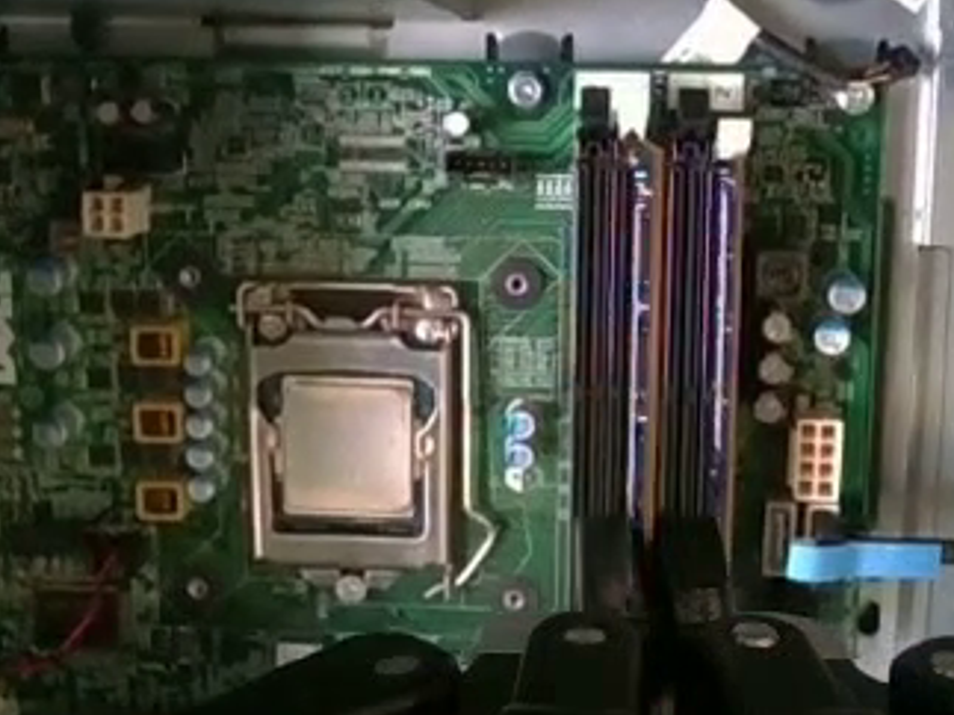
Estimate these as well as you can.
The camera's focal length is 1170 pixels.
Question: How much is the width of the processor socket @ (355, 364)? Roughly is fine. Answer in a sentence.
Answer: I'd put it at 5 cm.

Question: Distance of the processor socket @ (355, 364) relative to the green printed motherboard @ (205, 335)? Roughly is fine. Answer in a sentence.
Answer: I get 4 cm.

